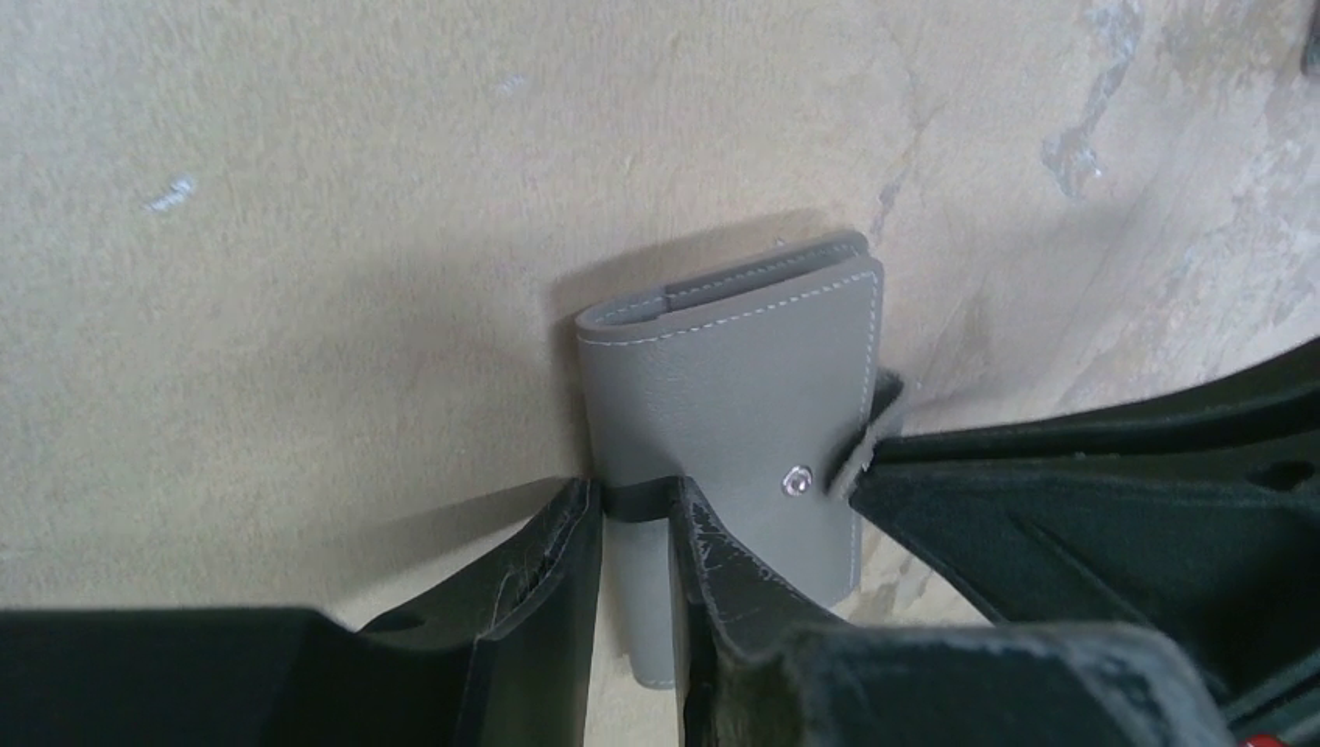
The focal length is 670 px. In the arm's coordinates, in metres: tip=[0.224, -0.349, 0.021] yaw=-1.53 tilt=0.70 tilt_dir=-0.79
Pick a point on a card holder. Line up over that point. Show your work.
Card holder: at (730, 354)
Going straight down, the gripper lands at: (635, 492)
Offset right in the picture ≈ 0.019 m
Offset up in the picture ≈ 0.030 m
Picture right, in the arm's axes = (cos(yaw), sin(yaw)) = (cos(-1.53), sin(-1.53)) = (0.041, -0.999)
Picture up, in the arm's axes = (-sin(yaw), cos(yaw)) = (0.999, 0.041)
Move = offset right × picture right + offset up × picture up = 0.019 × (0.041, -0.999) + 0.030 × (0.999, 0.041) = (0.031, -0.018) m
Goal = tip + move = (0.224, -0.349) + (0.031, -0.018) = (0.255, -0.367) m
Distance to move = √(0.031² + (-0.018)²) = 0.036 m
Lined up to begin with (within 0.02 m)? 0.036 ≥ 0.02, so no
